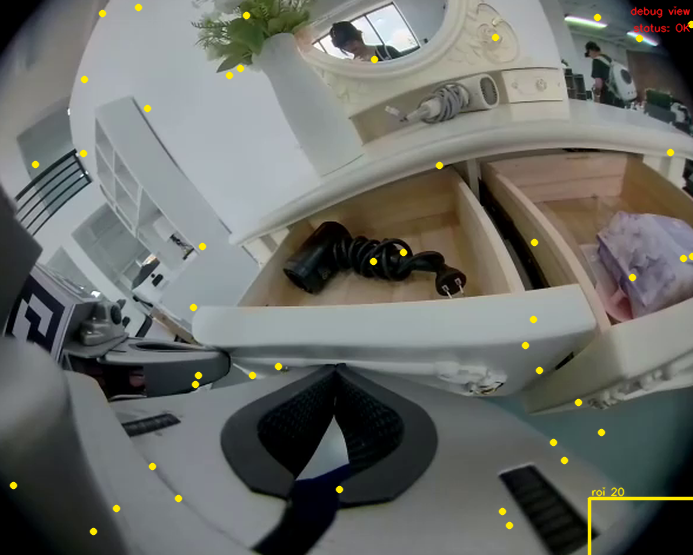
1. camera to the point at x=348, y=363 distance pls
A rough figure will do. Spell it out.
one hundred seven millimetres
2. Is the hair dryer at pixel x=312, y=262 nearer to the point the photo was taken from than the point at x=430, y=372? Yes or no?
no
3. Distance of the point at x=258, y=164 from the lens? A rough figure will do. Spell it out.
six hundred thirteen millimetres
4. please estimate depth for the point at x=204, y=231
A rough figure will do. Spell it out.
eight hundred forty-five millimetres
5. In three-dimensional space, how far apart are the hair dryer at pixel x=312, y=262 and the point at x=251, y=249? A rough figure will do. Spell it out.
two hundred twenty-nine millimetres
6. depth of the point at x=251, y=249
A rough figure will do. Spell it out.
three hundred ninety-two millimetres
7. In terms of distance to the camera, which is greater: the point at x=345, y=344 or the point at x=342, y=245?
the point at x=342, y=245
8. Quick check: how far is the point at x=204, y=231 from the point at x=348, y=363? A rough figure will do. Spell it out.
one thousand one hundred sixty-one millimetres
